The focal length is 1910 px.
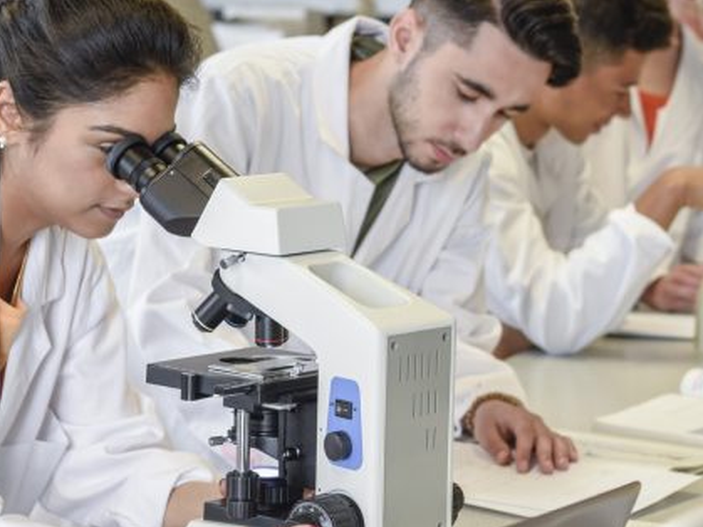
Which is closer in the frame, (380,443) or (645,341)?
(380,443)

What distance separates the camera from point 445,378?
166 cm

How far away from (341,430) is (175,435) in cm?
80

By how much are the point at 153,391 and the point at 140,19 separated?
920 millimetres

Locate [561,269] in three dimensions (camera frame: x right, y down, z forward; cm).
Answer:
(34, 1, 316)

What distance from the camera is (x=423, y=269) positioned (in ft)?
9.44

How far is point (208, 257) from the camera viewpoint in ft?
7.91

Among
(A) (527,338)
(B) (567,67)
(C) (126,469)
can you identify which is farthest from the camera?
(A) (527,338)

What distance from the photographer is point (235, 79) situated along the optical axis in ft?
8.54

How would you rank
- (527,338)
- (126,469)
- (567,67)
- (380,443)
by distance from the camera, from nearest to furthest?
(380,443)
(126,469)
(567,67)
(527,338)

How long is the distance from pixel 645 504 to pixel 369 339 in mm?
690

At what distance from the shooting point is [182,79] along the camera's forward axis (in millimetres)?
1909

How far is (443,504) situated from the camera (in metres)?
1.71

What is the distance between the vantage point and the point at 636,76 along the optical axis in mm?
3352

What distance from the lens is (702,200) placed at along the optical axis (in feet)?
11.1

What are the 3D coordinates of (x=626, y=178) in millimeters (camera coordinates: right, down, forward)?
(563, -174, 3938)

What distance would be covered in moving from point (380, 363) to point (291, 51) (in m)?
1.21

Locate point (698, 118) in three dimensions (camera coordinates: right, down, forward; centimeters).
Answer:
(74, -31, 411)

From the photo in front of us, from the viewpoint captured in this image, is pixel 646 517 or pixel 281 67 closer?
pixel 646 517

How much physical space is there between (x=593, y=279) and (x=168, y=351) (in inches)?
38.6

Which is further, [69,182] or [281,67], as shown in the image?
[281,67]

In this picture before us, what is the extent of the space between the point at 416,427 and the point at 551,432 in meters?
0.73

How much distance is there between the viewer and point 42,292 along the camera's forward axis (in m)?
1.99
